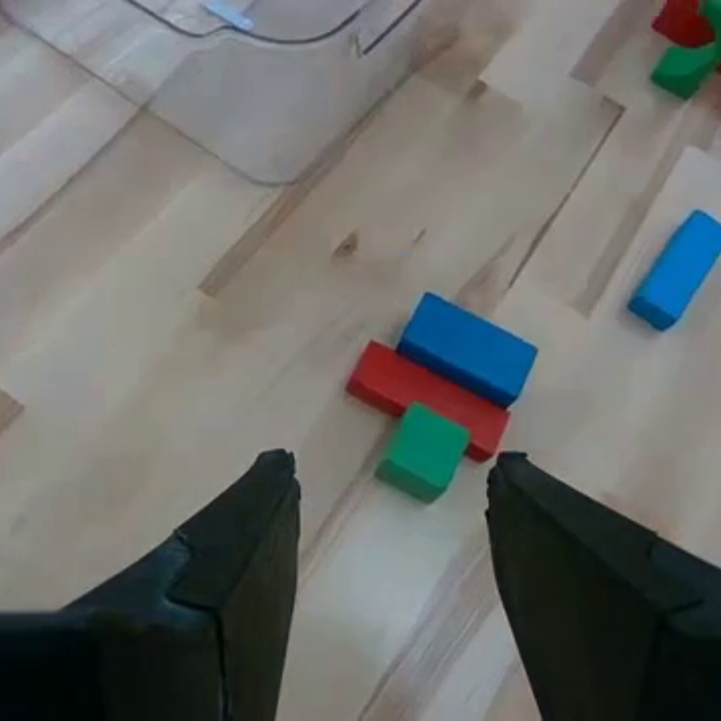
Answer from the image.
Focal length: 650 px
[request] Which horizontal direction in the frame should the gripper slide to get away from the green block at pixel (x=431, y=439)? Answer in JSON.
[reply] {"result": "left"}
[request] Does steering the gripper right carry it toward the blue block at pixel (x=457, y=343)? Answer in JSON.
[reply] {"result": true}
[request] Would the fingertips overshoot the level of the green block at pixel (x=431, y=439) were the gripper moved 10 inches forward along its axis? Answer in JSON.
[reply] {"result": true}
